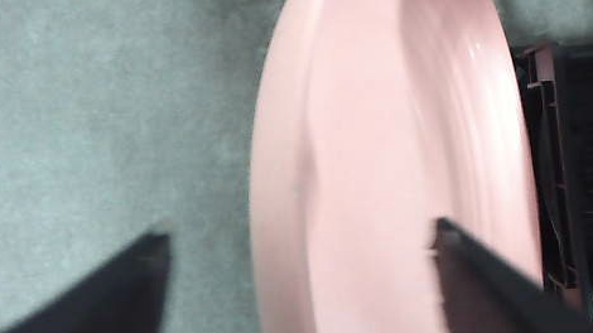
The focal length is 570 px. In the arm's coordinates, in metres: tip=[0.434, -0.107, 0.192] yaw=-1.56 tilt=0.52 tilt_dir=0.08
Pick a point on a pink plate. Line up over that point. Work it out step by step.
Pink plate: at (390, 119)
Spot straight below the gripper: (308, 238)
Offset right in the picture: about 0.028 m
Offset up in the picture: about 0.037 m
Picture right, in the arm's axes = (cos(yaw), sin(yaw)) = (cos(-1.56), sin(-1.56)) = (0.011, -1.000)
Picture up, in the arm's axes = (-sin(yaw), cos(yaw)) = (1.000, 0.011)
Move = offset right * picture right + offset up * picture up = 0.028 * (0.011, -1.000) + 0.037 * (1.000, 0.011) = (0.037, -0.028) m
Goal = tip + move = (0.434, -0.107) + (0.037, -0.028) = (0.471, -0.135) m
Length of the move = sqrt(0.037^2 + (-0.028)^2) = 0.046 m
Already lined up (within 0.02 m)? 0.046 >= 0.02, so no
